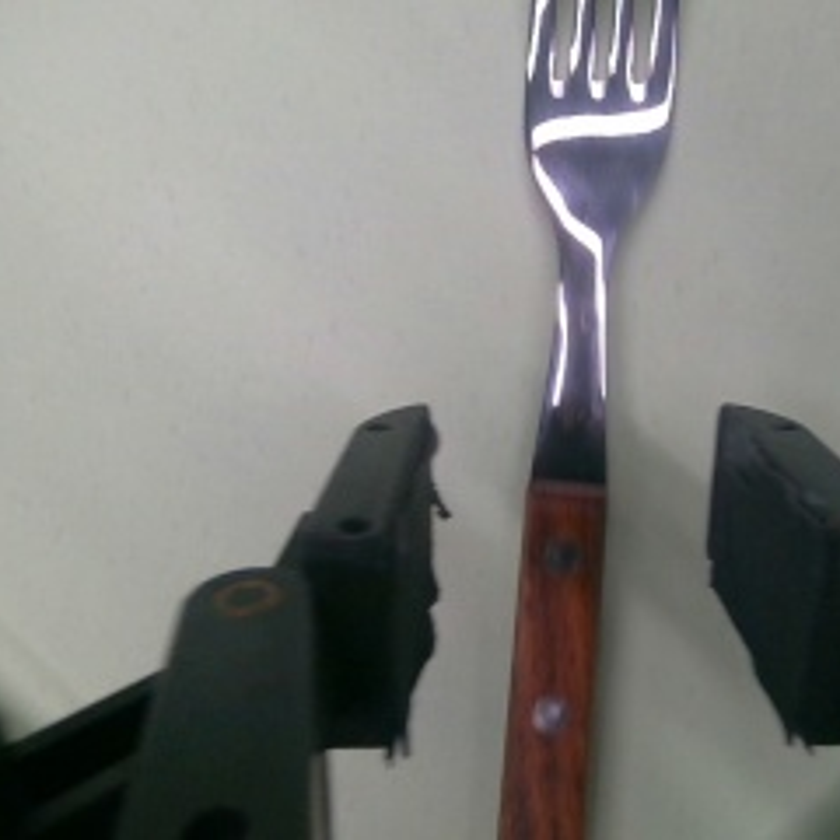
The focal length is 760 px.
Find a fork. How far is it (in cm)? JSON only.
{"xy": [596, 113], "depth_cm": 12.6}
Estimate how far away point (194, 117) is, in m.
0.139
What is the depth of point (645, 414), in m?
0.131
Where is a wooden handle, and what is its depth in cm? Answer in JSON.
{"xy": [551, 701], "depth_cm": 11.3}
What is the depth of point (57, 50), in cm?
14.2
